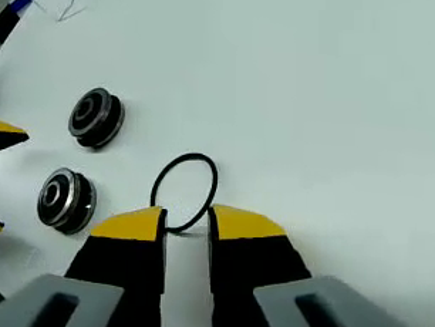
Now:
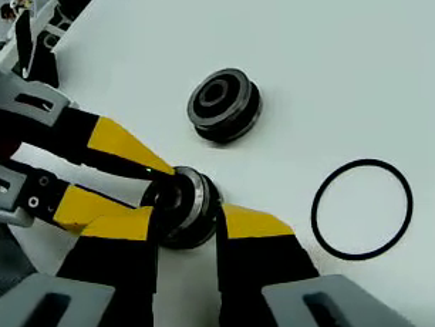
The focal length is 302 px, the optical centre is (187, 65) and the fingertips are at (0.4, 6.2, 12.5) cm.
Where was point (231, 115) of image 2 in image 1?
[95, 125]
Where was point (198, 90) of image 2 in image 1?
[75, 107]
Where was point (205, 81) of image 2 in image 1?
[80, 100]
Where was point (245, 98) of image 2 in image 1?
[106, 110]
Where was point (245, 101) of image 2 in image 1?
[106, 112]
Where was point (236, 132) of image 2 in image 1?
[104, 139]
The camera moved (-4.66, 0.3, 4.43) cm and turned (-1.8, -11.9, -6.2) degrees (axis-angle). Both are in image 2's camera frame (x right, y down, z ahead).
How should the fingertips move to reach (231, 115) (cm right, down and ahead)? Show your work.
In image 1: (95, 125)
Lens distortion: too large to triangulate
Depth by eye ≈ 15.5 cm
Right of the camera = (x - centre x) * depth / focal length = (231 - 187) * 15.5 / 302 = 2.3 cm
Down from the camera = (y - centre y) * depth / focal length = (115 - 65) * 15.5 / 302 = 2.6 cm
Offset = (right, down, depth) - fingertips = (2.3, 2.6, 15.5) - (0.4, 6.2, 12.5) = (1.9, -3.6, 3.0) cm
Between the fingers? no
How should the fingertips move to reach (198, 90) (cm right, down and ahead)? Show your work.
In image 1: (75, 107)
Lens distortion: too large to triangulate
Depth by eye ≈ 18.4 cm
Right of the camera = (x - centre x) * depth / focal length = (198 - 187) * 18.4 / 302 = 0.7 cm
Down from the camera = (y - centre y) * depth / focal length = (90 - 65) * 18.4 / 302 = 1.5 cm
Offset = (right, down, depth) - fingertips = (0.7, 1.5, 18.4) - (0.4, 6.2, 12.5) = (0.3, -4.7, 5.9) cm
Between the fingers? no
